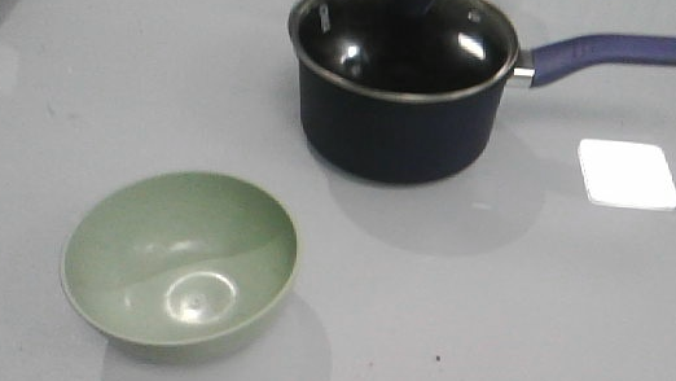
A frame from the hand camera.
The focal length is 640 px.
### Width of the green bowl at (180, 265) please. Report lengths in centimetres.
13.2

